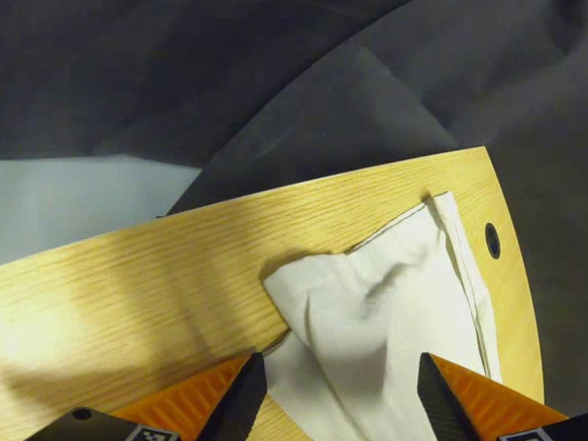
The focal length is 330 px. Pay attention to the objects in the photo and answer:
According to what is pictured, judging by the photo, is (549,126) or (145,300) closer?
(145,300)

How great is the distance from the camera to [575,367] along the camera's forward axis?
39.9 cm

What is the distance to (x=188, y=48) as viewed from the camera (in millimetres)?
340

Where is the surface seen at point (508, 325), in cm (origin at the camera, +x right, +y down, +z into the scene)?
(31.4, 18.0, 38.0)

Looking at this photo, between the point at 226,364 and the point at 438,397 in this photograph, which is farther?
the point at 226,364

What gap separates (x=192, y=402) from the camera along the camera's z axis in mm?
94

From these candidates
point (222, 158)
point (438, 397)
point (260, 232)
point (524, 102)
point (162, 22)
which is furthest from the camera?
point (222, 158)

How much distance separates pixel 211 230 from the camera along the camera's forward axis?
0.501ft

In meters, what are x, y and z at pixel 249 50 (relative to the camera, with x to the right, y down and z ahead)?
(-0.067, -0.251, 0.370)

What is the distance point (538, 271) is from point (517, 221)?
0.382 ft

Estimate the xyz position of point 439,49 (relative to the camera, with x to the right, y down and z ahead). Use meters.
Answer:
(0.197, -0.284, 0.371)

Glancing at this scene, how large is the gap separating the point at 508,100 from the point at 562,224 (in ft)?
0.803

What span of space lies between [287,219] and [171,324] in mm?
92

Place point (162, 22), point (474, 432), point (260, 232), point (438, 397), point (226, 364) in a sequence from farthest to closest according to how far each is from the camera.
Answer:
1. point (162, 22)
2. point (260, 232)
3. point (226, 364)
4. point (438, 397)
5. point (474, 432)

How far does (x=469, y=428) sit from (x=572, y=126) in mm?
494

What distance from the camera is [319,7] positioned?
0.309 metres

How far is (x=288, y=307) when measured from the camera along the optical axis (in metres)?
0.160

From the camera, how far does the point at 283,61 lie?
1.320ft

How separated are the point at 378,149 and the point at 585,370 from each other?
660 millimetres

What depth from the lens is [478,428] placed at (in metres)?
0.067

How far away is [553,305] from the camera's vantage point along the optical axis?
0.433 metres

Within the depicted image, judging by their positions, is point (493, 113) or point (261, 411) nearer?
point (261, 411)

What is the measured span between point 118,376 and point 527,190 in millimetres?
569
